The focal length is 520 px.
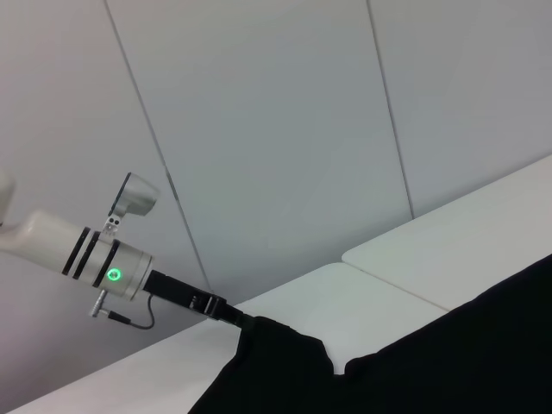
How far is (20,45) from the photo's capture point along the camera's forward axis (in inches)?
27.00

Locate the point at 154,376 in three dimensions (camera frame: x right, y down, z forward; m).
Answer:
(-0.164, 0.219, 0.686)

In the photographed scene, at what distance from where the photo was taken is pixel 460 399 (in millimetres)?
483

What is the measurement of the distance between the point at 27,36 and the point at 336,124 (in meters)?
0.464

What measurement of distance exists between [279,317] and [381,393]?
0.792ft

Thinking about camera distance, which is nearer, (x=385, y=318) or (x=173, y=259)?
(x=385, y=318)

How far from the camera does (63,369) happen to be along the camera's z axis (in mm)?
804

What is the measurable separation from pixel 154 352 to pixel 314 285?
25.3 centimetres

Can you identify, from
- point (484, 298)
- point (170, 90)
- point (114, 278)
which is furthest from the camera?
point (170, 90)

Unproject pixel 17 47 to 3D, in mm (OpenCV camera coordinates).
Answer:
(-342, -210, 685)

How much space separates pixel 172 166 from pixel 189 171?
26 millimetres

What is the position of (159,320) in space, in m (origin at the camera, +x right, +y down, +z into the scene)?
(-0.194, 0.179, 0.841)

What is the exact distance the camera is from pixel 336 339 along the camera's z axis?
641 mm

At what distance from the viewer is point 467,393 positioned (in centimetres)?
48.8

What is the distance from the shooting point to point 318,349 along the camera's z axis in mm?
613

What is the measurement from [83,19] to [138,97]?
4.72 inches

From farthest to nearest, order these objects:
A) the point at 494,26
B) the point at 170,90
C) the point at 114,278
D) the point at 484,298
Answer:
the point at 494,26 → the point at 170,90 → the point at 484,298 → the point at 114,278

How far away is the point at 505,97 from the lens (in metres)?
0.958

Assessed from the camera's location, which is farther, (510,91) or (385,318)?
(510,91)

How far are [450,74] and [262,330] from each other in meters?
0.569

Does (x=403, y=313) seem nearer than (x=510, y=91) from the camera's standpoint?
Yes

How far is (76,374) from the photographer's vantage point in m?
0.808

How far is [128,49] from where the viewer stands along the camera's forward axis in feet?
2.393
